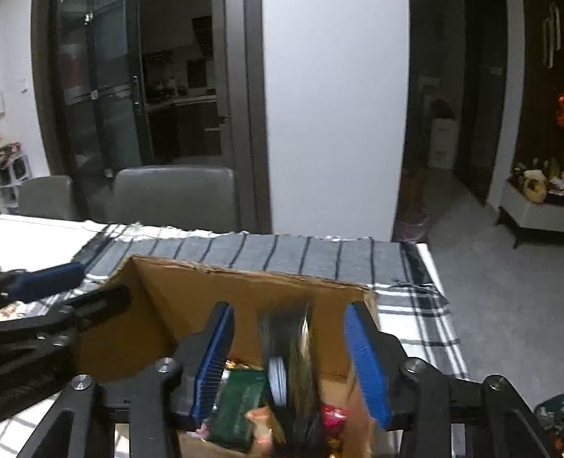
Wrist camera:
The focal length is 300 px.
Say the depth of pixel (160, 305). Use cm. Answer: 29.8 cm
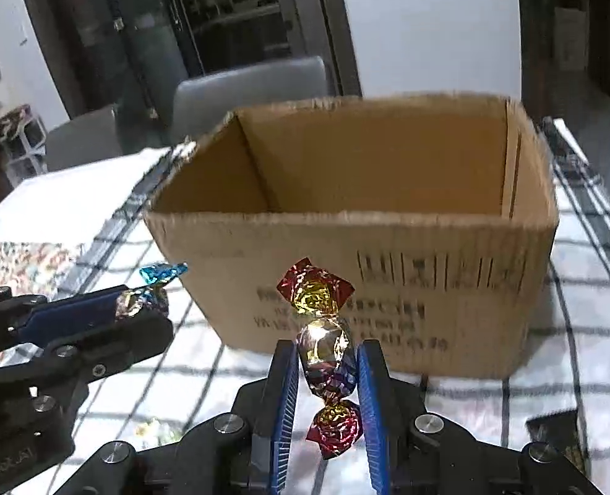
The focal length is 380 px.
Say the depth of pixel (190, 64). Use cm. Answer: 150.4 cm
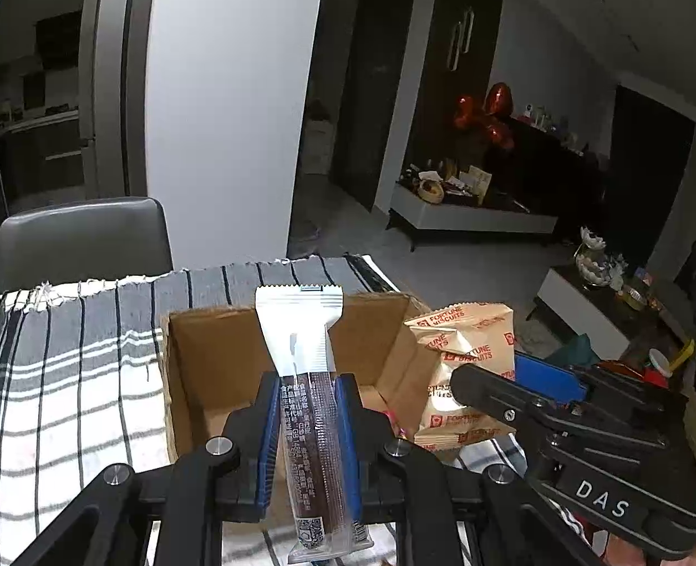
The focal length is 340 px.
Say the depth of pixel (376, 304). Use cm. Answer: 32.1 cm
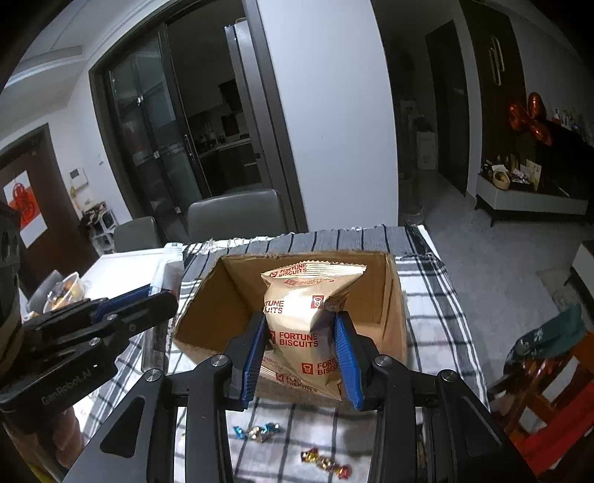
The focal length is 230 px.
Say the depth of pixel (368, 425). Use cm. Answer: 22.3 cm
